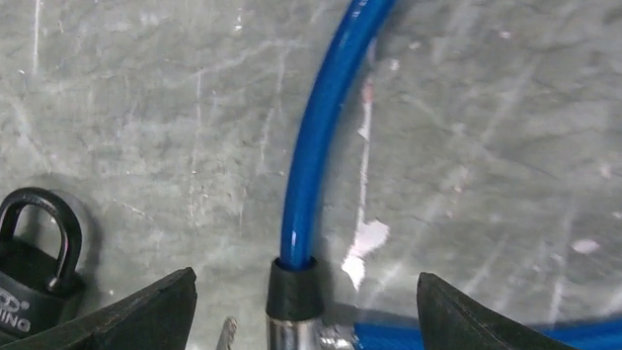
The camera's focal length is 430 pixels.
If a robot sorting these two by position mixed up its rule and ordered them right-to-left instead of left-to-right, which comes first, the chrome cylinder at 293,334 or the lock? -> the chrome cylinder
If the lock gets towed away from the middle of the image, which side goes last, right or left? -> right
